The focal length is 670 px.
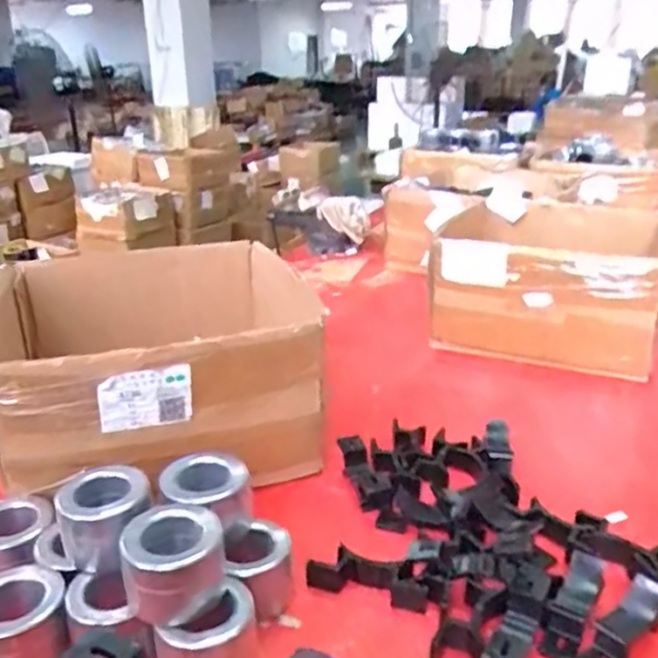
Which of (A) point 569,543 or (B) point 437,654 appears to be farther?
(A) point 569,543

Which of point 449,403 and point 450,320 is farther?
point 450,320

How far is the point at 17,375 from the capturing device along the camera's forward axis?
0.57m

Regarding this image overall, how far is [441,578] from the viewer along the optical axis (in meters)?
0.54

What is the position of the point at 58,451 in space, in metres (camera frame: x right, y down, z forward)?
(-0.245, 0.111, 0.602)

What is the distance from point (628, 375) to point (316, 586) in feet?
1.82

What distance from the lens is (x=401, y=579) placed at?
546 millimetres

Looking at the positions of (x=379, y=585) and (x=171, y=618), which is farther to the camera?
(x=379, y=585)

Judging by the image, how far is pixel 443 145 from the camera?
1.84 metres

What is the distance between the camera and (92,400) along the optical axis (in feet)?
1.96

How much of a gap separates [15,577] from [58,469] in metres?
0.12

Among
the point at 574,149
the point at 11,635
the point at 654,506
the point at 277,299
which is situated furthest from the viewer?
the point at 574,149

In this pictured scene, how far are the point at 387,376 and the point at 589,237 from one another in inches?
18.17

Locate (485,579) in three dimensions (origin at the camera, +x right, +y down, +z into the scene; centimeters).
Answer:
(12.8, 20.5, 54.5)

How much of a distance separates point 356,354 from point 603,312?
1.175ft

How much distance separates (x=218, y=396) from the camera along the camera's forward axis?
64.0 centimetres

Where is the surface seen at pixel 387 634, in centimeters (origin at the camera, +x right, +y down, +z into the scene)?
(4.5, 23.9, 52.1)

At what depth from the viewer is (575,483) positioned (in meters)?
0.71

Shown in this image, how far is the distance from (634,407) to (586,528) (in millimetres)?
307

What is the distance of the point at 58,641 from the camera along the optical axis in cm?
47.4

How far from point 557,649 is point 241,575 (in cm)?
24.7

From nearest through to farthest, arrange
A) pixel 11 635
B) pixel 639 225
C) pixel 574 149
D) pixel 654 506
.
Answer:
pixel 11 635
pixel 654 506
pixel 639 225
pixel 574 149

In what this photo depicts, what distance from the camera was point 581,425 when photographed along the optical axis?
807 millimetres
